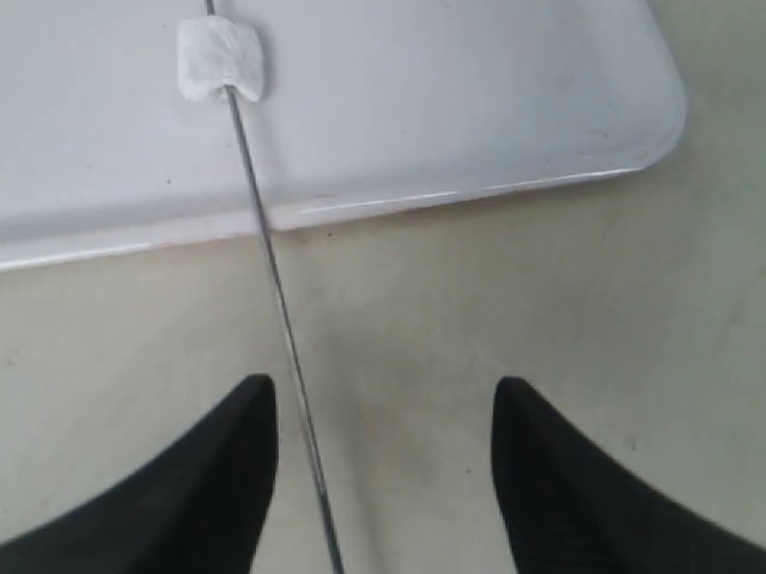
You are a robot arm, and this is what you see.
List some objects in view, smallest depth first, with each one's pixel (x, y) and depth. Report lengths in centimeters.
1. white foam piece: [214, 53], 18.0 cm
2. white plastic tray: [370, 108], 18.4 cm

